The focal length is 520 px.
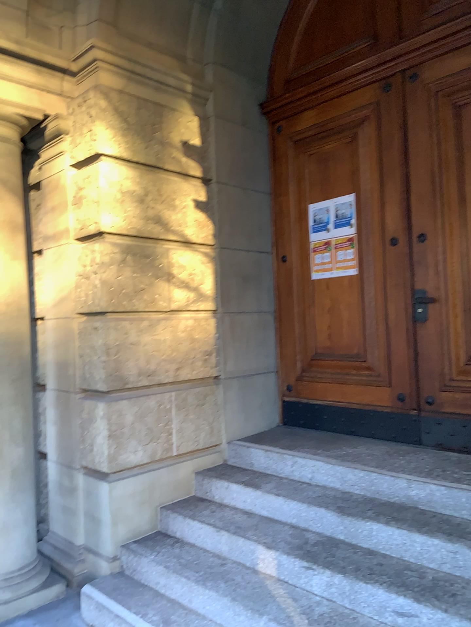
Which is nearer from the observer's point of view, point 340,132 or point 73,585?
point 73,585

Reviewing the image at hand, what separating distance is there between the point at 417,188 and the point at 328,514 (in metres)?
2.17

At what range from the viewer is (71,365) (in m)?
3.55

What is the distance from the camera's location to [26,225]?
3334 mm

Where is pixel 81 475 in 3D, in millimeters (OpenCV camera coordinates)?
(-1030, 1132, 3492)

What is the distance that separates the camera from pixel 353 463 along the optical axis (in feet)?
10.6

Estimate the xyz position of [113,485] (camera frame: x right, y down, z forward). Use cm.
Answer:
(-77, 113, 329)

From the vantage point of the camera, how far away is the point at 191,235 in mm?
3887

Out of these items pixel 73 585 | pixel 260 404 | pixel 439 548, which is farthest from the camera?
pixel 260 404

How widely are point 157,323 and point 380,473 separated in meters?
1.73

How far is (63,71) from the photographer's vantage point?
3498mm

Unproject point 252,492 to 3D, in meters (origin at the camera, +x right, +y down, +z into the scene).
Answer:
(0.12, 1.19, 3.35)

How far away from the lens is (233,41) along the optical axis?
4215 millimetres

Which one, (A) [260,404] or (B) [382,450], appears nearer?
(B) [382,450]

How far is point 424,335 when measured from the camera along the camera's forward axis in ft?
11.5

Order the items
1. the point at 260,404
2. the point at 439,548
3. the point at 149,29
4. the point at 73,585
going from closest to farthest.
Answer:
the point at 439,548 < the point at 73,585 < the point at 149,29 < the point at 260,404

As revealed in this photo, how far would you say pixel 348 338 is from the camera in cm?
393

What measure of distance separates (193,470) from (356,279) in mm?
1838

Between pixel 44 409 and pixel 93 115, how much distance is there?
6.85 feet

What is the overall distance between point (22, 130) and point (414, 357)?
300cm

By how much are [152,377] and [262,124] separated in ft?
7.75

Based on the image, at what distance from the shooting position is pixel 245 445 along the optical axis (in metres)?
3.88
